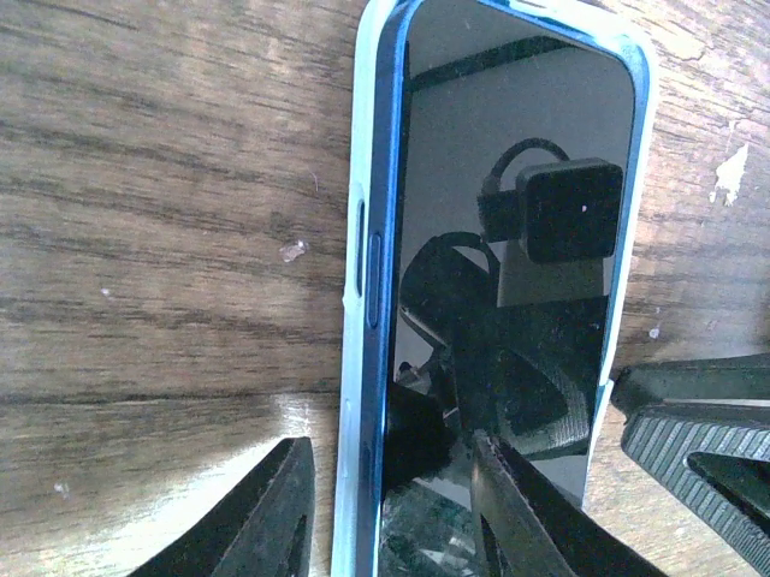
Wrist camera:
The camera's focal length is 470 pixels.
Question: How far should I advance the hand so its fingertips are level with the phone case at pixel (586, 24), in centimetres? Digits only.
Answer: 4.3

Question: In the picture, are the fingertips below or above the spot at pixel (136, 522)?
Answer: above

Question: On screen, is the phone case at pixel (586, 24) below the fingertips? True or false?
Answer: false

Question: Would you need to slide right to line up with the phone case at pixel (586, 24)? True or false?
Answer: true

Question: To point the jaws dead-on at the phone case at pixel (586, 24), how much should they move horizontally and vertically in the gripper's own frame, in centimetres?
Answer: right: 4.1, up: 8.2

